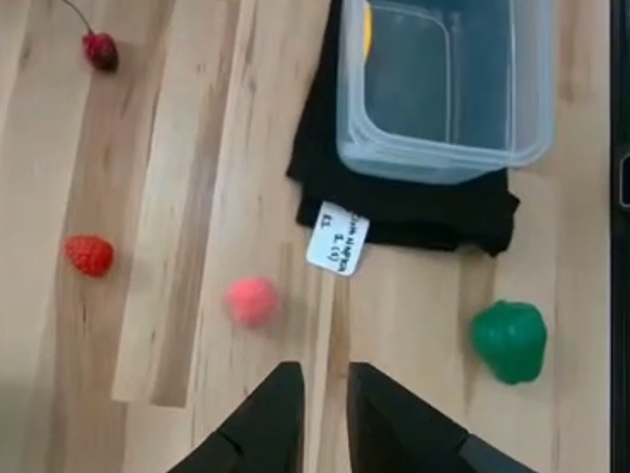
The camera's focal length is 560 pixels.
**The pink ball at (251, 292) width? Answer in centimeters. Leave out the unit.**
3.1

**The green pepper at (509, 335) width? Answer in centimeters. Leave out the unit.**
4.6

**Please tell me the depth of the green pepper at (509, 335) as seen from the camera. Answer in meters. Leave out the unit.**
0.358

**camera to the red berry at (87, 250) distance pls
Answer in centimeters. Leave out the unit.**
31.9

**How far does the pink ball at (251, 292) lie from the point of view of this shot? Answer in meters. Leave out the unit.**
0.336

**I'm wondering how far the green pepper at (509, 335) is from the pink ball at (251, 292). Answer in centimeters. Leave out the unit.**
17.0

